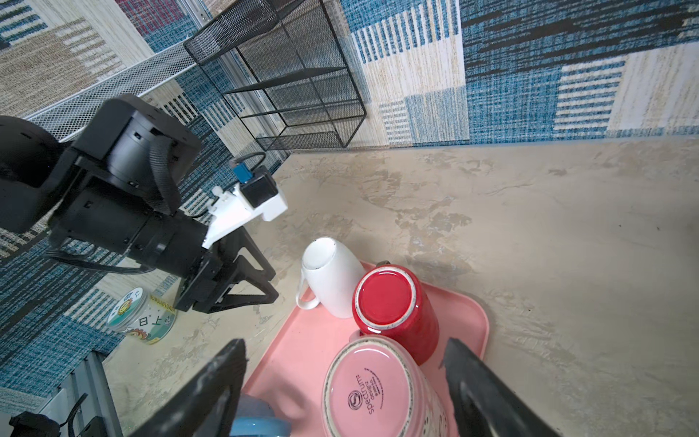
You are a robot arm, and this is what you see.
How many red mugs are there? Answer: One red mug.
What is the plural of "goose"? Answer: Geese
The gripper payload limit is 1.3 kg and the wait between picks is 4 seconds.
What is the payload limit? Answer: The payload limit is 1.3 kg.
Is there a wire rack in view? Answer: Yes, there is a black wire rack.
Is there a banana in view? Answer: No, there is no banana in view.
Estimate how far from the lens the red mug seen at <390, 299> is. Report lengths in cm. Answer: Roughly 26.7 centimetres
